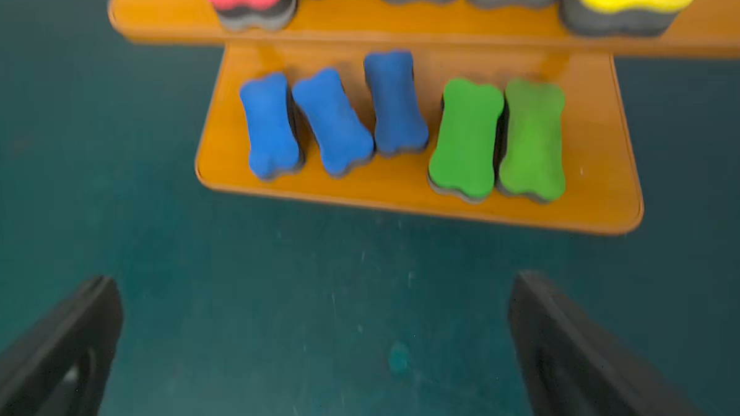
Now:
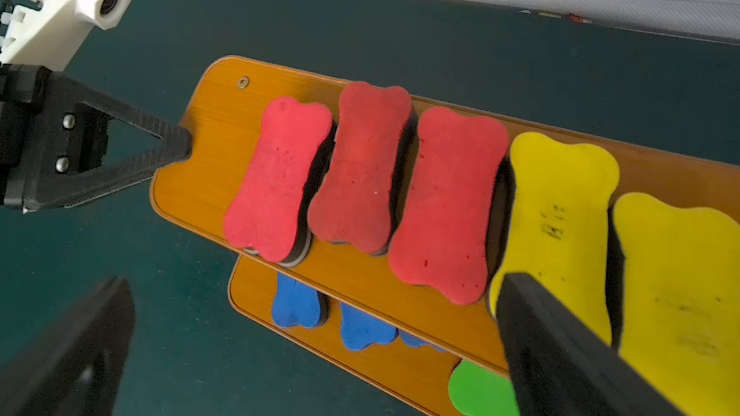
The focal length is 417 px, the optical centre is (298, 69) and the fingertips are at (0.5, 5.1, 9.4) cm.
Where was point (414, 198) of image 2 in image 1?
out of view
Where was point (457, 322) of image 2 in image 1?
[444, 19]
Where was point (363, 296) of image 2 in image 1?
[358, 25]
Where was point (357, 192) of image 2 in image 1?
out of view
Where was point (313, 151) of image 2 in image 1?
out of view
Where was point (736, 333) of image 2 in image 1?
out of view
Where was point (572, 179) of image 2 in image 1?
out of view
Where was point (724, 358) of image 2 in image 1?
out of view
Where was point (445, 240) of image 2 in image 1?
out of view
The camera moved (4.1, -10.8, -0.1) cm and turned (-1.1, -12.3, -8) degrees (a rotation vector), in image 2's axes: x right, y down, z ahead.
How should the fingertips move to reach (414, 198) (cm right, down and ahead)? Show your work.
Match in image 1: out of view, so can't triangulate
Estimated depth ≈ 17.5 cm
Right of the camera ≈ 4.8 cm
Down from the camera ≈ 5.0 cm
Offset = (right, down, depth) - fingertips = (4.8, 5.0, 17.5) - (0.5, 5.1, 9.4) = (4.3, -0.1, 8.1) cm
Between the fingers? no
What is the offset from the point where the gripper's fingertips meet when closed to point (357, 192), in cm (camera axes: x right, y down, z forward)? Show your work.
Match in image 1: out of view, so can't triangulate
Estimated depth ≈ 18.4 cm
Right of the camera ≈ 2.6 cm
Down from the camera ≈ 5.0 cm
Offset = (right, down, depth) - fingertips = (2.6, 5.0, 18.4) - (0.5, 5.1, 9.4) = (2.1, -0.1, 9.0) cm
Between the fingers? no
